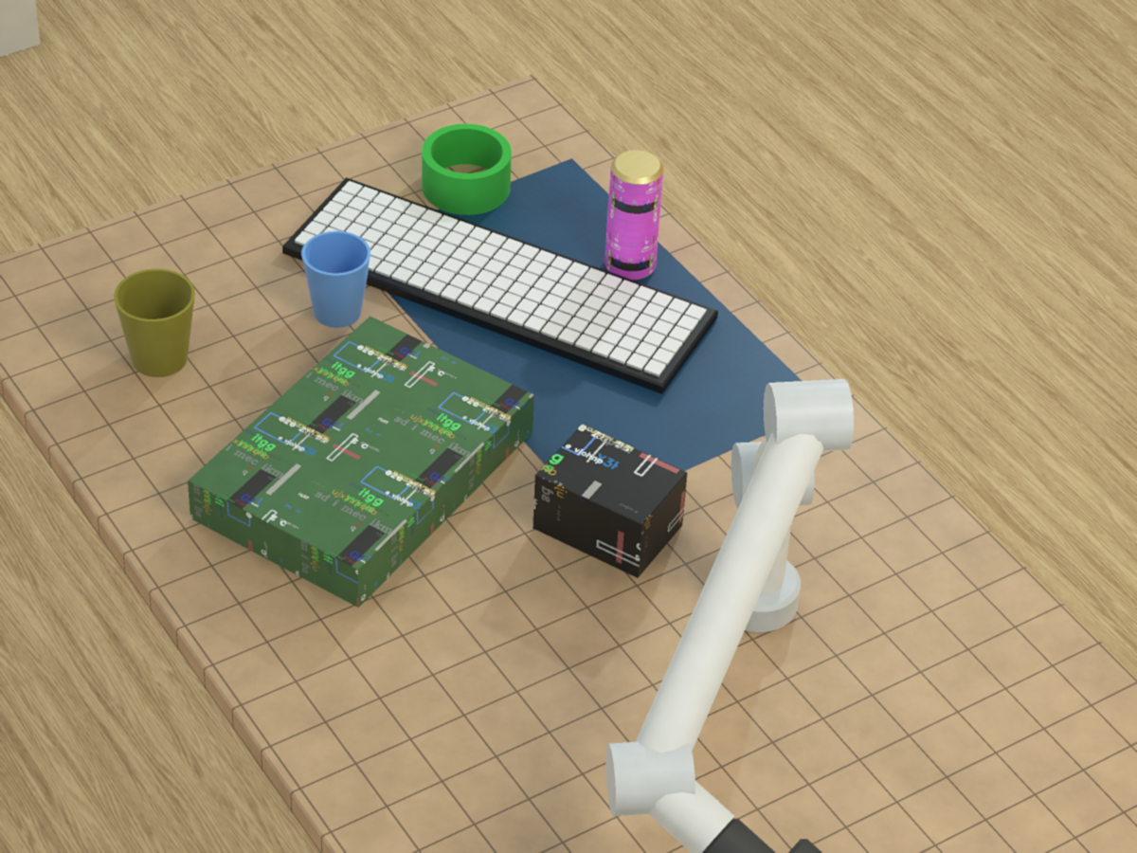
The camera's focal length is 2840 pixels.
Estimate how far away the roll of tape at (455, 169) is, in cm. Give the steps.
Physical size ~ 9.2 cm
Edges: (422, 169), (510, 169)
Size in the image = 510 - 422 = 88 px
Distance = focal length * physical size / size in the image = 2840 * 9.2 / 88 = 296.9 cm
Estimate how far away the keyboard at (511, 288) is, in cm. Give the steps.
Physical size ~ 43.4 cm
Edges: (310, 216), (692, 353)
Size in the image = sqrt((692 - 310)**2 + (353 - 216)**2) = 406 px
Distance = focal length * physical size / size in the image = 2840 * 43.4 / 406 = 303.6 cm
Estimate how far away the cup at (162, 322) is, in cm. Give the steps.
Physical size ~ 10.4 cm
Edges: (147, 269), (176, 372)
Size in the image = sqrt((176 - 147)**2 + (372 - 269)**2) = 107 px
Distance = focal length * physical size / size in the image = 2840 * 10.4 / 107 = 276.0 cm
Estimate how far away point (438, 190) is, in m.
2.976
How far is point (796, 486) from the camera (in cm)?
228.4
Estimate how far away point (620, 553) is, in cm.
260.7
